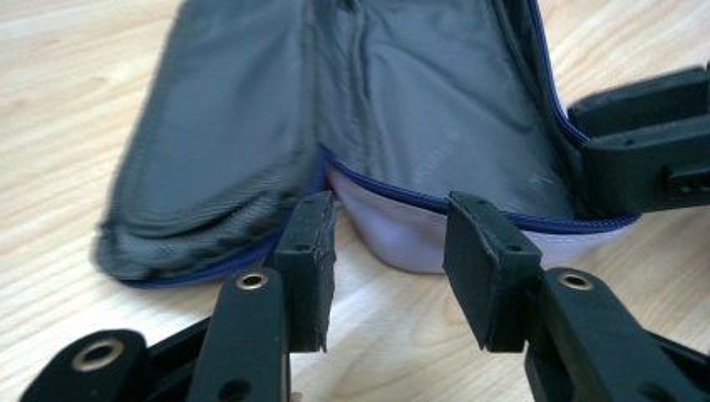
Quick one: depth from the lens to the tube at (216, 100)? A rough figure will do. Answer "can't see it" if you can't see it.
can't see it

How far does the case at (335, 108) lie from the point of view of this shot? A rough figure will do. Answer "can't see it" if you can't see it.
191 millimeters

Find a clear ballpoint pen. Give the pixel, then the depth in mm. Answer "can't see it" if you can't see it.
can't see it

